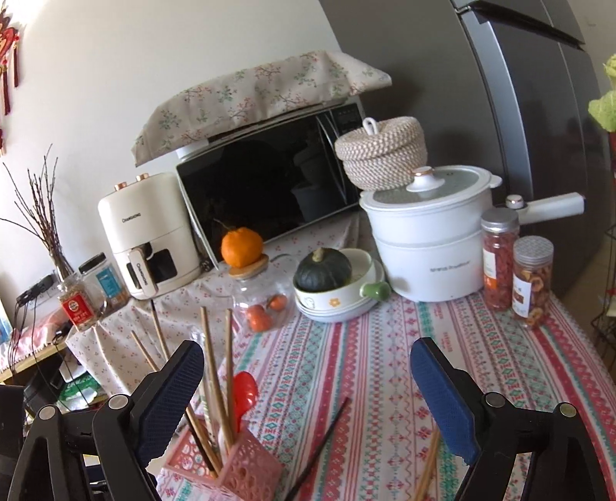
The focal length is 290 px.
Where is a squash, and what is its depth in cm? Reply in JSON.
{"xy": [335, 285], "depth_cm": 48.2}
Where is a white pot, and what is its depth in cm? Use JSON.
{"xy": [427, 251], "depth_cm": 39.7}
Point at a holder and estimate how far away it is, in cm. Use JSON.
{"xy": [235, 470], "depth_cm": 20.0}
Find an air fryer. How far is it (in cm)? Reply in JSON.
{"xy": [146, 235], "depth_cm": 61.3}
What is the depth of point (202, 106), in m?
0.508
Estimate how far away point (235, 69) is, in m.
0.795
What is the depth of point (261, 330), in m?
0.549
